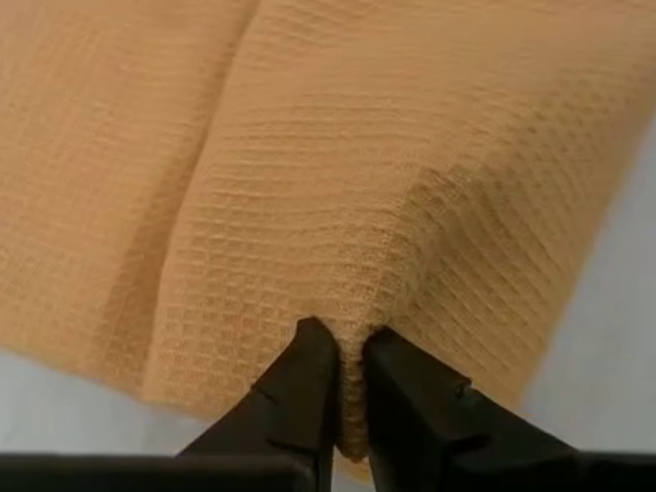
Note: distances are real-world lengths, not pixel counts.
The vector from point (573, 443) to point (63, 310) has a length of 14.5 centimetres.
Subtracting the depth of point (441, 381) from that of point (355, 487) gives 6.6 centimetres.
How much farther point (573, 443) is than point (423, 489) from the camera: 8.0 centimetres.
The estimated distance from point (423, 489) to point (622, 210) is 13.2 centimetres.
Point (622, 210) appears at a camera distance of 16.6 centimetres.
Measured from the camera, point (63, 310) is 14.1 centimetres away.
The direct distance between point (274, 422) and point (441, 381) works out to 2.7 centimetres.
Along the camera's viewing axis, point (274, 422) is 6.3 centimetres out.
